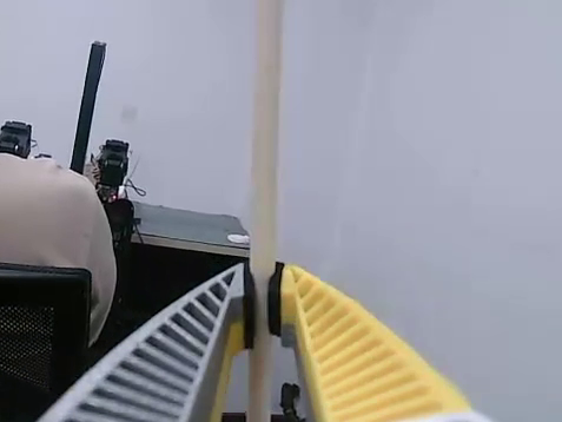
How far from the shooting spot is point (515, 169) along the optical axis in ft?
3.310

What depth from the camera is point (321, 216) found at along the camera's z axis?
5.563 ft

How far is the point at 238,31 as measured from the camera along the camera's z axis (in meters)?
1.733

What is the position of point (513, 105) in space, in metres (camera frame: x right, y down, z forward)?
(0.456, -0.207, 1.039)

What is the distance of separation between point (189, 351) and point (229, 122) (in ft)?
5.557

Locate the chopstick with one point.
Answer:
(265, 80)

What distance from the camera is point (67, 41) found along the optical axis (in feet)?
5.335

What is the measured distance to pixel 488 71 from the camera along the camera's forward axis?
1.114 m

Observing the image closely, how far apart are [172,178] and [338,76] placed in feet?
2.043

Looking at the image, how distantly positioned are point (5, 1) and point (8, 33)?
93 mm

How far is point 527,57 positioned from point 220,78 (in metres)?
0.993

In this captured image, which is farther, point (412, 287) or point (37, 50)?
point (37, 50)

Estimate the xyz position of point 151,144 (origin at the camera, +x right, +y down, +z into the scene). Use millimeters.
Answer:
(-414, -213, 1709)

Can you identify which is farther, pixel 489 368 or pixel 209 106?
pixel 209 106

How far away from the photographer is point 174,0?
5.548 feet

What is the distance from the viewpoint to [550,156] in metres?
0.939

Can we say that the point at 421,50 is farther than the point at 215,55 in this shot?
No

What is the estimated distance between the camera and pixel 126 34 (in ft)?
5.461
